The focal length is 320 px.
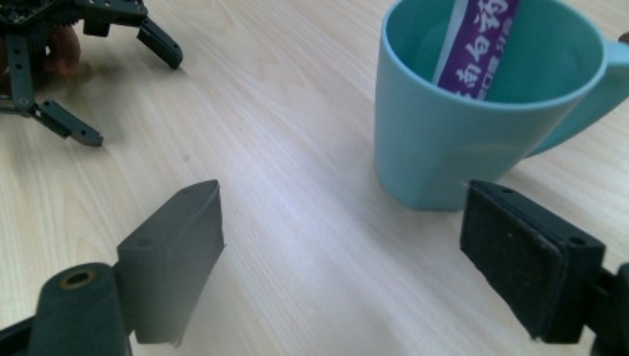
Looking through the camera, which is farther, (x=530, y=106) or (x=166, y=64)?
(x=166, y=64)

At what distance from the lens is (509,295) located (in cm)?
7.8

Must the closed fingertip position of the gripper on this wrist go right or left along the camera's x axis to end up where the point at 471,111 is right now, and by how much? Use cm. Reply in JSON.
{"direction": "right", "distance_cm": 4.7}

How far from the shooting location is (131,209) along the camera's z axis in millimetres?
210

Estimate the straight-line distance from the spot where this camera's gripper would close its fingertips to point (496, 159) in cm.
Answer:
7.6

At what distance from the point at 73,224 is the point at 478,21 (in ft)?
0.830

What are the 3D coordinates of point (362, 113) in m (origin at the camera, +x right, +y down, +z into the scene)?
(0.037, -0.049, 0.245)

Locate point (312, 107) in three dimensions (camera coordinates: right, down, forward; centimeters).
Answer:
(-0.1, -5.4, 25.1)

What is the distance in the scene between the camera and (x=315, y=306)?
17.5cm

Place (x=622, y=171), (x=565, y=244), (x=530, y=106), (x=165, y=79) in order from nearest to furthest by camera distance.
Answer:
1. (x=565, y=244)
2. (x=530, y=106)
3. (x=622, y=171)
4. (x=165, y=79)

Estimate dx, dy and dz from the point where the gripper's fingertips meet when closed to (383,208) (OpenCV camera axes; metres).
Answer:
(0.035, 0.013, 0.091)

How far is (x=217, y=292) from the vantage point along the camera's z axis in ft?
0.594

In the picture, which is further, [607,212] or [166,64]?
[166,64]

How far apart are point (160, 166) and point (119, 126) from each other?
60 millimetres

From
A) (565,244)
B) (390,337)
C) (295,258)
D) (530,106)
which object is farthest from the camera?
(295,258)

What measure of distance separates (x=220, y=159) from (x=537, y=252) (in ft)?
0.653

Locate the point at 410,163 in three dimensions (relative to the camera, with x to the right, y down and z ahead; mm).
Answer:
(48, -7, 162)

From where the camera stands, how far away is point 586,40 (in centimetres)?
13.4

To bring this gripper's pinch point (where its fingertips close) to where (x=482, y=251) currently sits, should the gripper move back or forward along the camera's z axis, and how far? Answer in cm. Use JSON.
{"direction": "back", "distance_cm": 2.5}

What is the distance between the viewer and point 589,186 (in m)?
0.207

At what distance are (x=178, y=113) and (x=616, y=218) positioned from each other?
307 mm

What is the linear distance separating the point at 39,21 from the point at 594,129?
1.300 feet

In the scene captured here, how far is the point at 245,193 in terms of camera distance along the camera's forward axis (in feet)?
0.697

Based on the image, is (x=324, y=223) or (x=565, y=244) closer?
(x=565, y=244)

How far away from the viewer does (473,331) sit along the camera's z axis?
0.167 meters

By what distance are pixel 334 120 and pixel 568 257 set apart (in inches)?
7.59

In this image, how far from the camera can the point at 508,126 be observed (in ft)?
0.385
